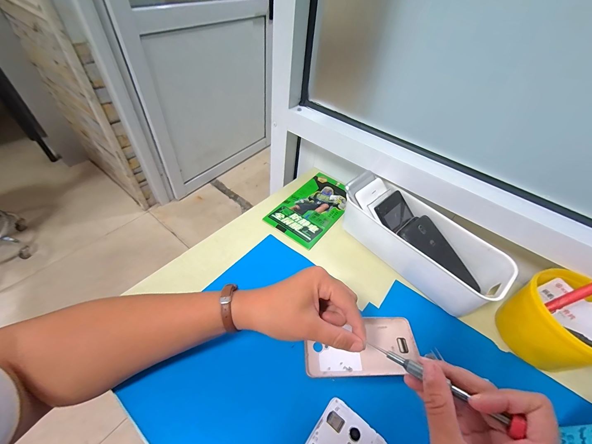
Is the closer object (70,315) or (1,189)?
(70,315)

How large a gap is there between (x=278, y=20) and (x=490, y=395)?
0.535 meters

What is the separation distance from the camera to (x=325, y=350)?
32.9cm

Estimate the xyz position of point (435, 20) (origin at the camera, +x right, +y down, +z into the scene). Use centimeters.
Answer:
(32.8, -47.4, 60.2)

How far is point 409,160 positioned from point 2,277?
1673mm

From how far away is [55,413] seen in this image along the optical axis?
75.9cm

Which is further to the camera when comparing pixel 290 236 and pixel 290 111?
pixel 290 111

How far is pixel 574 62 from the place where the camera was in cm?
56.0

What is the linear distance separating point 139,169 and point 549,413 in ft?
5.065

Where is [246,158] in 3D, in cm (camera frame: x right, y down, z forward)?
(-33.5, -42.9, 172.0)

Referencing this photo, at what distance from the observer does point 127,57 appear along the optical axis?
101.3 cm

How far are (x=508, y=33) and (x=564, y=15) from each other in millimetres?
92

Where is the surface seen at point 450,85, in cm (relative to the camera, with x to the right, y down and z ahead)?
(40.6, -35.9, 67.3)

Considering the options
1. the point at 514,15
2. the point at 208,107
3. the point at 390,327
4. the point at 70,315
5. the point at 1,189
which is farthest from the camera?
the point at 1,189

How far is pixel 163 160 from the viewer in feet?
4.469

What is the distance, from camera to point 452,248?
1.332 feet

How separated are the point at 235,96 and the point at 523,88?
4.364 feet

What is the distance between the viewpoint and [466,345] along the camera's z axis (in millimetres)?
350

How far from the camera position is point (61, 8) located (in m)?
0.879

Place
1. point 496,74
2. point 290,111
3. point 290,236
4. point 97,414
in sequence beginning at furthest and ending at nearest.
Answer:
1. point 97,414
2. point 496,74
3. point 290,111
4. point 290,236

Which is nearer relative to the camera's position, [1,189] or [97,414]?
[97,414]

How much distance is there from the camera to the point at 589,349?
0.273 m

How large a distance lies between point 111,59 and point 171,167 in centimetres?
52.4
